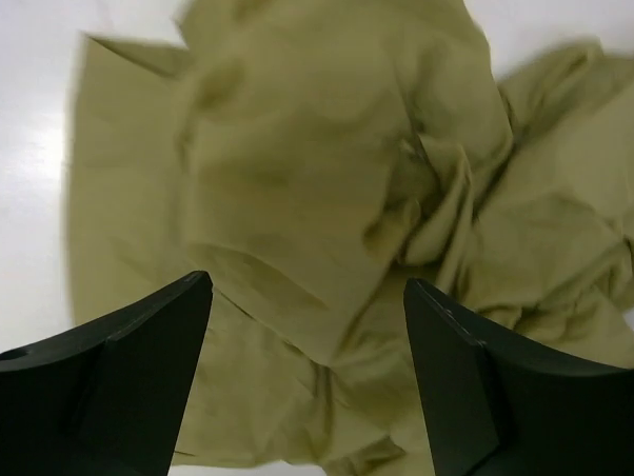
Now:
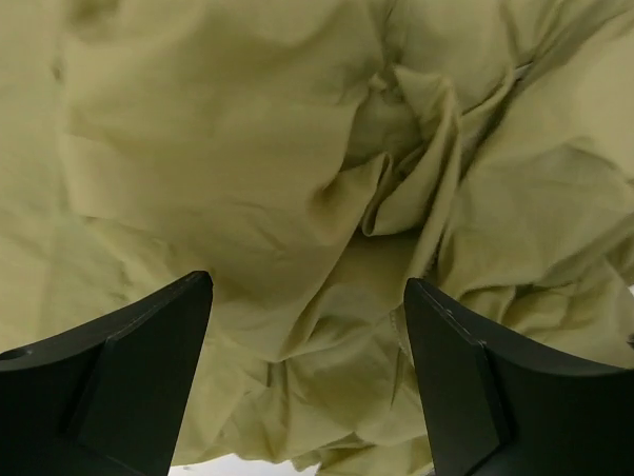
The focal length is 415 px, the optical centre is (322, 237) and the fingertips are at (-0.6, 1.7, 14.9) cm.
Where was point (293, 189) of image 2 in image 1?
[347, 225]
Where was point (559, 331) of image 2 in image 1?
[559, 343]
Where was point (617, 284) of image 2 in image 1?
[607, 308]
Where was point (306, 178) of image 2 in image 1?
[357, 217]
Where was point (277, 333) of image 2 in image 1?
[329, 341]
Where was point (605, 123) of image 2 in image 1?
[582, 178]
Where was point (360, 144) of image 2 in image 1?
[394, 193]
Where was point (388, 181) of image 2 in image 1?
[417, 221]
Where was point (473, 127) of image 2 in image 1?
[481, 181]
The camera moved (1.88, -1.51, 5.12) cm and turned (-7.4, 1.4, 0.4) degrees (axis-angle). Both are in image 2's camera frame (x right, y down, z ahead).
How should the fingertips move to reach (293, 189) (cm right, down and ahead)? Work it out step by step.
Match in image 1: (347, 225)
Lens distortion: small
With the camera's turn undone = (347, 225) rotated by (7.4, -1.4, -0.4) degrees = (337, 171)
Disparity in x = 337 - 293 = 44 px
Pixels from centre = 337 - 322 = 15 px
Depth = (focal length * move right - pixels from centre * move ahead) / disparity = (415 * 1.88 - 15 * 5.12) / 44 = (780.2 - 76.8) / 44 = 703.4 / 44 = 16.0 cm
Right of the camera = (x - centre x) * depth / focal length = (293 - 322) * 16.0 / 415 = -1.1 cm
Down from the camera = (y - centre y) * depth / focal length = (189 - 237) * 16.0 / 415 = -1.9 cm
From the fingertips = (right, down, depth) - fingertips = (-1.1, -1.9, 16.0) - (-0.6, 1.7, 14.9) = (-0.5, -3.6, 1.1) cm
Between the fingers? no
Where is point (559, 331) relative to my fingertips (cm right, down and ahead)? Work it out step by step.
Match in image 1: (559, 343)
Lens distortion: small
With the camera's turn undone = (559, 343) rotated by (7.4, -1.4, -0.4) degrees = (541, 285)
Disparity in y = 285 - 331 = -46 px
Pixels from centre = 285 - 237 = 48 px
Depth = (focal length * move down - pixels from centre * move ahead) / disparity = (415 * (-1.51) - 48 * 5.12) / (-46) = (-626.65 - 245.76) / (-46) = -872.41 / (-46) = 19.0 cm
Right of the camera = (x - centre x) * depth / focal length = (559 - 322) * 19.0 / 415 = 10.9 cm
Down from the camera = (y - centre y) * depth / focal length = (331 - 237) * 19.0 / 415 = 4.3 cm
From the fingertips = (right, down, depth) - fingertips = (10.9, 4.3, 19.0) - (-0.6, 1.7, 14.9) = (11.5, 2.6, 4.1) cm
Between the fingers? no
